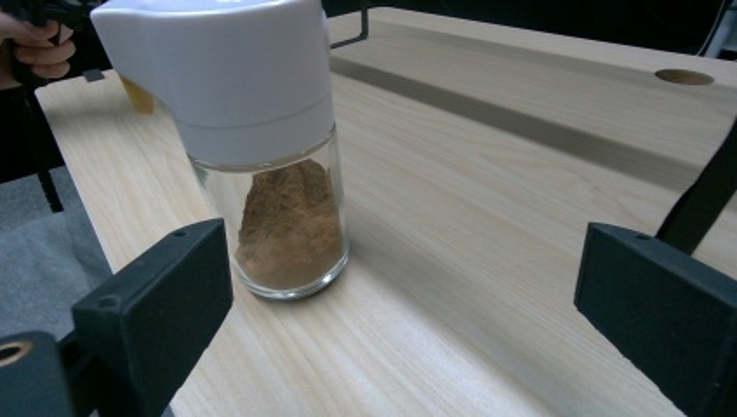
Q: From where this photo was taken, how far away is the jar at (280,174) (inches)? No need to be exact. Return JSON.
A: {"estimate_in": 7}
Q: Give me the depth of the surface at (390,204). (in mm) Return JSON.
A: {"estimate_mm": 293}
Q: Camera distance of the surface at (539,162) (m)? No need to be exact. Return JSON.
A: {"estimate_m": 0.32}
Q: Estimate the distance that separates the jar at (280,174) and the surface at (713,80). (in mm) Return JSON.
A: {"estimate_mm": 532}
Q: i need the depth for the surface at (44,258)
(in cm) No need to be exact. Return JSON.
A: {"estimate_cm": 26}
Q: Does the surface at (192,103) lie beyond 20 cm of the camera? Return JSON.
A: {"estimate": false}
